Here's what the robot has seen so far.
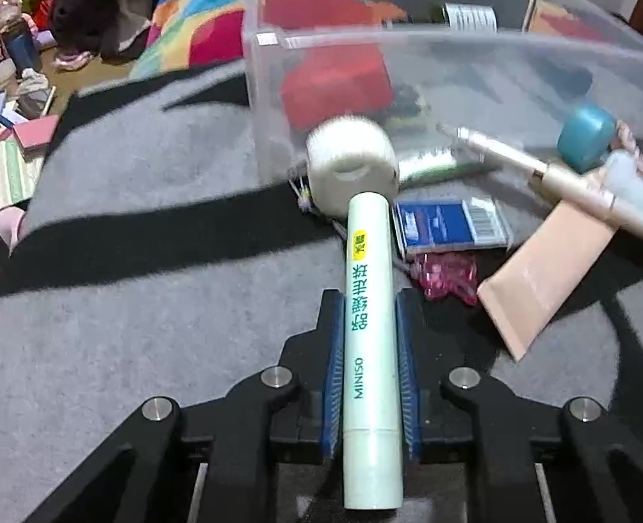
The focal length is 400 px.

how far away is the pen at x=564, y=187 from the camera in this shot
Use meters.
About 0.152 meters
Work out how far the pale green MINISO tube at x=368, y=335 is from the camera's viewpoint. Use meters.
About 0.106 meters
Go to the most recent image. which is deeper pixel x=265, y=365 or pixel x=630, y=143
Pixel x=630, y=143
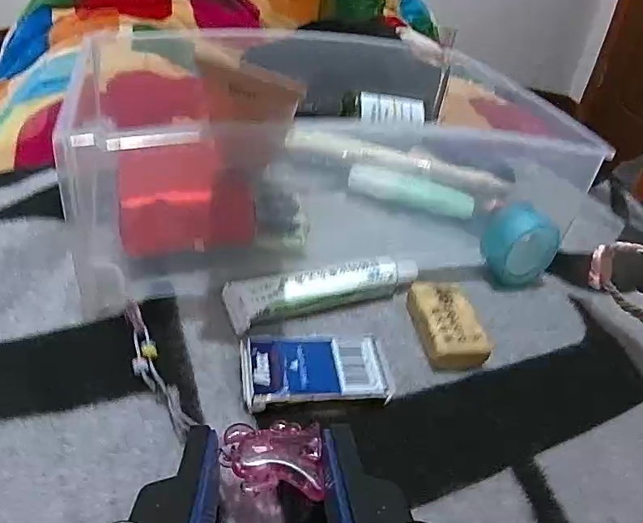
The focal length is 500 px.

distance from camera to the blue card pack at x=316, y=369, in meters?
About 0.166 meters
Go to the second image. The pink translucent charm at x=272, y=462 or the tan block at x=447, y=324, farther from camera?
The tan block
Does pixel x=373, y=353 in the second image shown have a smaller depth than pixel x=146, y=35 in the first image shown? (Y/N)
Y
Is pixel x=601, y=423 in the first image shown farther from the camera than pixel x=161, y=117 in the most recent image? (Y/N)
N
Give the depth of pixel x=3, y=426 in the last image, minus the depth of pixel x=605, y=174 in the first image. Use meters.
-0.022 meters
